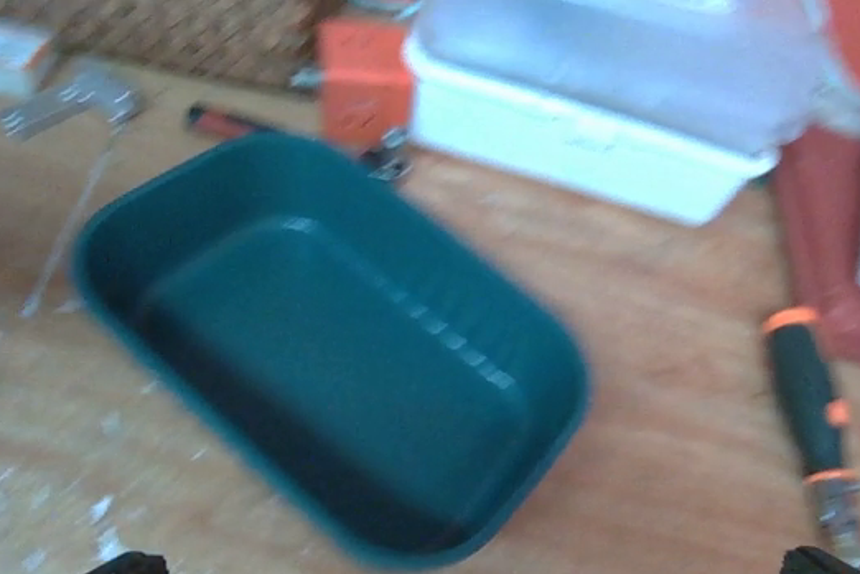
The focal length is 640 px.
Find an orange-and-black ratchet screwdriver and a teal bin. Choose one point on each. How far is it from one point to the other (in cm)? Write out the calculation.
Orange-and-black ratchet screwdriver: pixel (814, 411), depth ~ 40.0 cm
Teal bin: pixel (379, 371), depth ~ 36.9 cm
Difference across the image ~ 27.0 cm
Depth difference = 40.0 - 36.9 = 3.1 cm
Total distance = sqrt(difference across the image**2 + depth difference**2) = sqrt(27.0**2 + 3.1**2) = 27.2 cm
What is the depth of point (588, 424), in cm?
38.9
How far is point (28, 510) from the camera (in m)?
0.29
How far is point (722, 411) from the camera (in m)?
0.42
